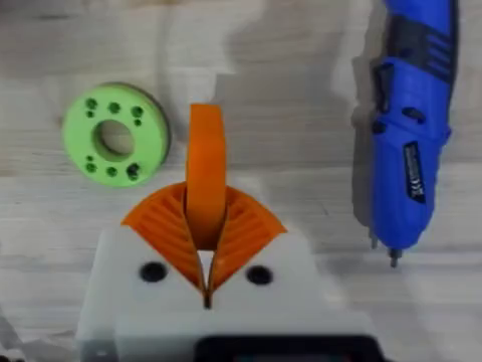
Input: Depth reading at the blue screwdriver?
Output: 25.1 centimetres.
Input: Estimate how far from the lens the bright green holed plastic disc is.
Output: 30.2 centimetres.
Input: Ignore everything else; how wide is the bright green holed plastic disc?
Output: 9.1 centimetres.
